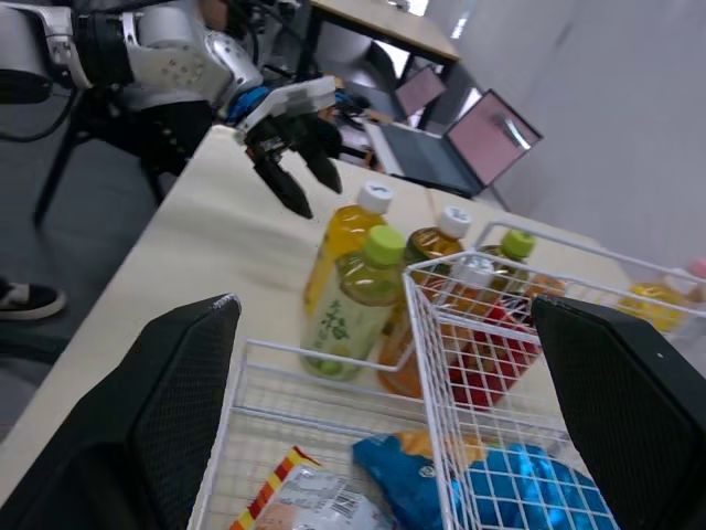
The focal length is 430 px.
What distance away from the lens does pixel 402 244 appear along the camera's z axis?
1.075 feet

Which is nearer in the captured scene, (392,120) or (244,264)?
(244,264)

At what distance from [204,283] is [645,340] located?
0.420 m

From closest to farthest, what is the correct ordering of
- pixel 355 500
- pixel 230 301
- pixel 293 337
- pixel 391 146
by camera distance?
pixel 230 301
pixel 355 500
pixel 293 337
pixel 391 146

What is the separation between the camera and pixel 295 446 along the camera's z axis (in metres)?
0.326

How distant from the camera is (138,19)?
352 mm

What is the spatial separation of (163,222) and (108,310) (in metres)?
0.139

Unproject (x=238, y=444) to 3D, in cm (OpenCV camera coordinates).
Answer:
(-8.7, 13.4, 32.4)

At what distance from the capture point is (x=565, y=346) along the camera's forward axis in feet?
0.289

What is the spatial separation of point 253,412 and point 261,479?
55 mm

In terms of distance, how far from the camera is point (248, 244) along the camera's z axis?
50.6 centimetres

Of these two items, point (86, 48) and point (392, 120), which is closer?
point (86, 48)

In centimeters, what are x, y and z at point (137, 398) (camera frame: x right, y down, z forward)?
(-2.9, 1.8, 5.8)

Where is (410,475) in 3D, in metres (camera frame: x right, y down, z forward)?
(0.038, 0.137, 0.282)

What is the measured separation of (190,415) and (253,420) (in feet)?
0.965

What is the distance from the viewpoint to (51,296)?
1117 millimetres

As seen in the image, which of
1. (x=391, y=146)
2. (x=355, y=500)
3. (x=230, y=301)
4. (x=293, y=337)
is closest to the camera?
(x=230, y=301)

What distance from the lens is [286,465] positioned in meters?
0.303

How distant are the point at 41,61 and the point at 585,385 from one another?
0.419 m

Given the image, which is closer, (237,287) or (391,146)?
(237,287)

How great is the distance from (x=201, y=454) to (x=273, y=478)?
239 mm

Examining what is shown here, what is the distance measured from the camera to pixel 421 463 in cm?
28.5

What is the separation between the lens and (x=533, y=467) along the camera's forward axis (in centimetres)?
26.9
